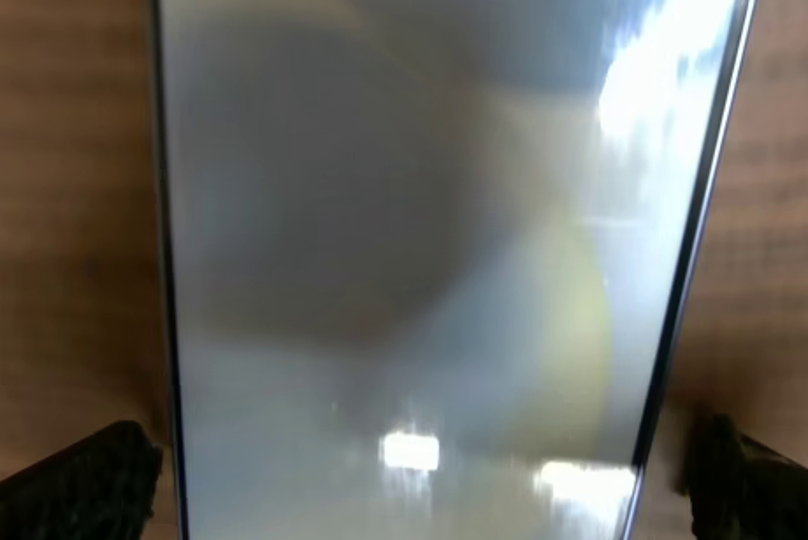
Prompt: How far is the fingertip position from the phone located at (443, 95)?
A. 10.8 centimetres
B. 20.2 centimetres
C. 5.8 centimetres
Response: C

